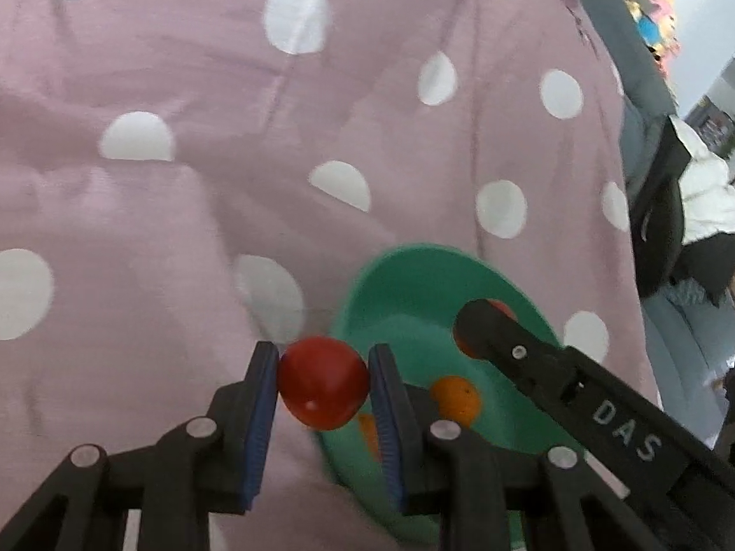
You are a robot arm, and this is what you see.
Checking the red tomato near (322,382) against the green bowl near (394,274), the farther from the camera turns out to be the green bowl.
